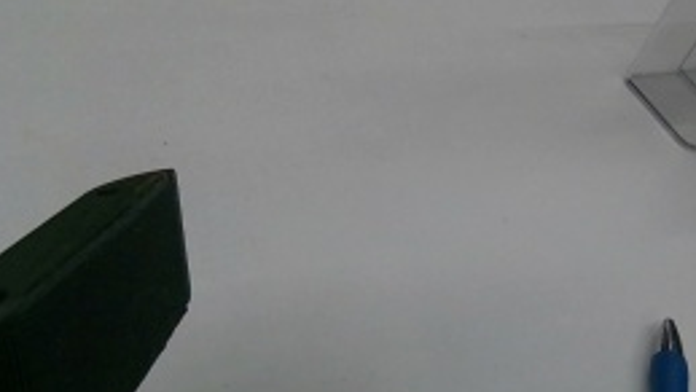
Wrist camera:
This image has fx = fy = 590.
Judging from the image, how far is the surface at (358, 315) from the surface at (678, 73), in mm? Digits only.
204
I'd like the distance from the camera to the surface at (678, 73). (in mm) Digits only.
271
If you measured from the camera, would the surface at (189, 178) or the surface at (396, 52) be closer?
surface at (189, 178)
the surface at (73, 41) further from lens than the surface at (498, 221)
Return a boolean.
True
What's farther from the viewpoint: the surface at (372, 205) or the surface at (358, 315)?
surface at (372, 205)
The surface at (73, 41) from the surface at (396, 52), distance, in mm? Digits only.
143
